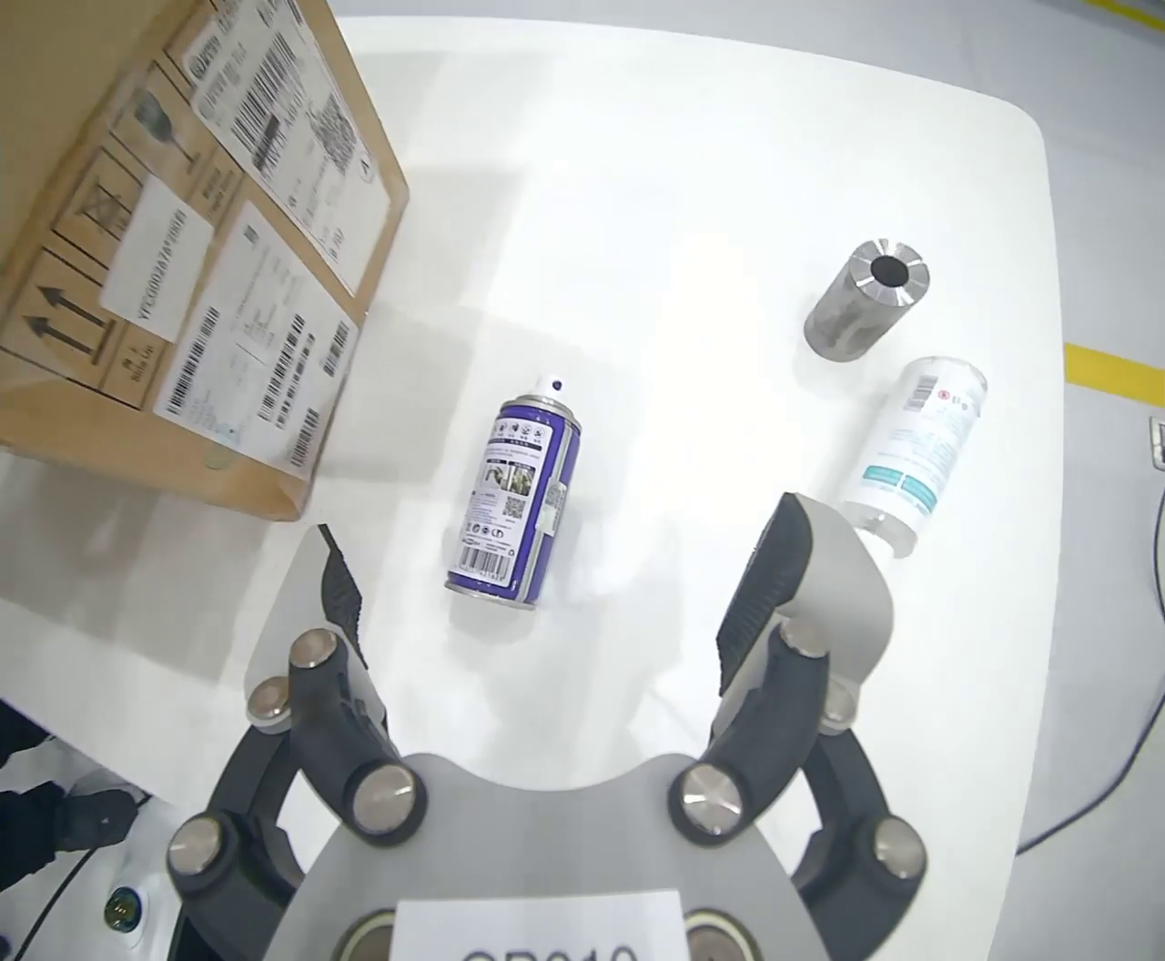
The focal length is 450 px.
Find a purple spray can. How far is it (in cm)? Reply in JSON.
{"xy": [514, 501], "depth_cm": 19.6}
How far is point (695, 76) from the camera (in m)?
0.313
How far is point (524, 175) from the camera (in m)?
0.301
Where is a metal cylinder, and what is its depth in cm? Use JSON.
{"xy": [865, 300], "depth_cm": 20.1}
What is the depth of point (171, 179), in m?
0.153
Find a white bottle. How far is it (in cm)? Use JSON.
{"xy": [915, 447], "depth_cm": 19.5}
